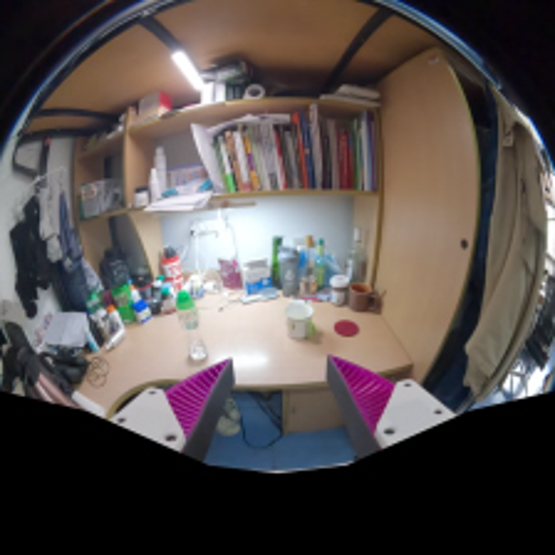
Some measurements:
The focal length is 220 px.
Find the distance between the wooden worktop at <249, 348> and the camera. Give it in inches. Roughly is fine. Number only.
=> 27
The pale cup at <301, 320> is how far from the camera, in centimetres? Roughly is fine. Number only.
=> 67
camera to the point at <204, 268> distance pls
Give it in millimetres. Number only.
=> 1188
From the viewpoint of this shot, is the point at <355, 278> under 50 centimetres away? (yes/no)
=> no
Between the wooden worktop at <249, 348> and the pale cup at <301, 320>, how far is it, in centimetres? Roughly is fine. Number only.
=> 19
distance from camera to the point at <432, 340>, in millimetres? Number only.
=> 473
